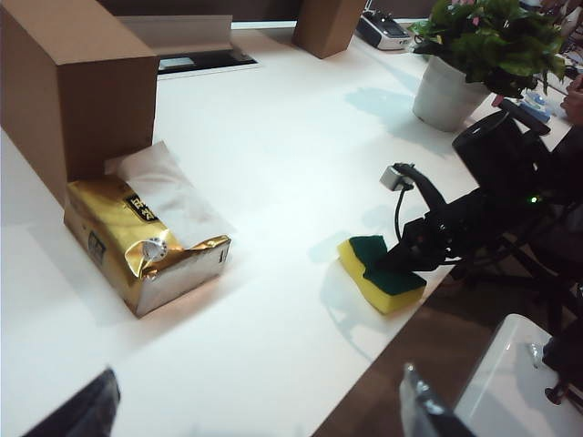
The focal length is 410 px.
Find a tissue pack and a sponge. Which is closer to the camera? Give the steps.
Tissue pack: at (126, 240), depth ≈ 36.8 cm
Sponge: at (389, 290), depth ≈ 47.0 cm
Compare the depths: 36.8 < 47.0
Answer: tissue pack
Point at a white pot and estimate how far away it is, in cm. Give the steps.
Pixel: (446, 100)
Edges: (430, 124), (461, 73)
Apparent size = √((461 − 430)² + (124 − 73)²) = 60 px
Physical size ≈ 13.0 cm
Depth = focal length × physical size ÷ apparent size = 410 × 13.0 ÷ 60 = 88.8 cm
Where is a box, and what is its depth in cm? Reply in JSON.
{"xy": [79, 73], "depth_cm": 33.9}
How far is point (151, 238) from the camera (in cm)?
37.1
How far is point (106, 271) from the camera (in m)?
0.387
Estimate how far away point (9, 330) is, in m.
0.337
